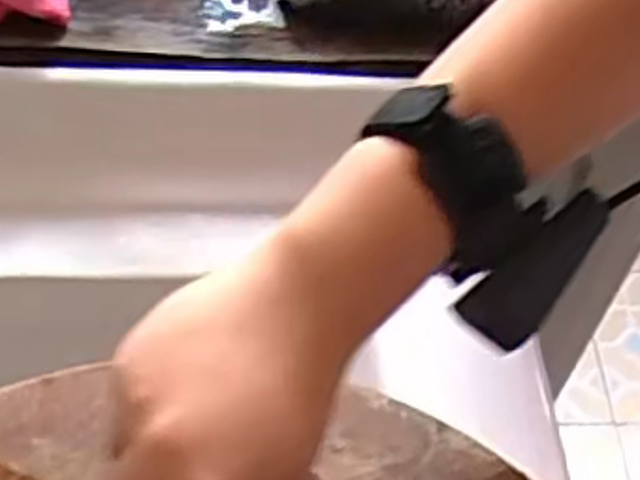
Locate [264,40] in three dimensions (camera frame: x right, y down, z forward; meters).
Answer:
(-0.030, -0.110, 0.587)

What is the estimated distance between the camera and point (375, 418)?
442 mm

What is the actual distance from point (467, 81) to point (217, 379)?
133 mm

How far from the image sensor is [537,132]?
0.378 meters

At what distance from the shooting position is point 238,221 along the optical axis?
1.860ft

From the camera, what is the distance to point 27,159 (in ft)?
1.812

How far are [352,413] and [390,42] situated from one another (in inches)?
9.06

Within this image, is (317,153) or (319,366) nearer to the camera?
(319,366)

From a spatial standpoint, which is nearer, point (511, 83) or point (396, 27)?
point (511, 83)

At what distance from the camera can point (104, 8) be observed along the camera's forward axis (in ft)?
1.946

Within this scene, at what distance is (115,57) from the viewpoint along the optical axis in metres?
0.569

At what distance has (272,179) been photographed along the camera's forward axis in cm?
56.9

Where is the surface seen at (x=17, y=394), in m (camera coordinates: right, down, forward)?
(-0.123, 0.062, 0.448)

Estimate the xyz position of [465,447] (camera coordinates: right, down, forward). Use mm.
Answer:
(59, 83, 436)

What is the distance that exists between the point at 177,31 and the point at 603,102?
283 mm

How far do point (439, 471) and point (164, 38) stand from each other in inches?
11.17

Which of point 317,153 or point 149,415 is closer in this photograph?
point 149,415

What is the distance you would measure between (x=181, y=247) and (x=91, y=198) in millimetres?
53

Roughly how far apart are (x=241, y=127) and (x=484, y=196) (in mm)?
218

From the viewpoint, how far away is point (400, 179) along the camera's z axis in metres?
0.373

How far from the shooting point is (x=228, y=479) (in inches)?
13.48
